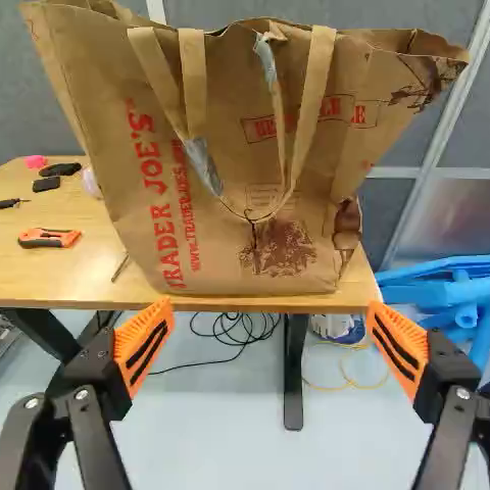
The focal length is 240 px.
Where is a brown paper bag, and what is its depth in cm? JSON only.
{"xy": [250, 194], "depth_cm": 31.9}
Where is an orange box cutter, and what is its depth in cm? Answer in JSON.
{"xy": [49, 238], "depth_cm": 45.9}
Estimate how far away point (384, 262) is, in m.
1.20
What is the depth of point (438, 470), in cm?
7.8
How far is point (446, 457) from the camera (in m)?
0.08
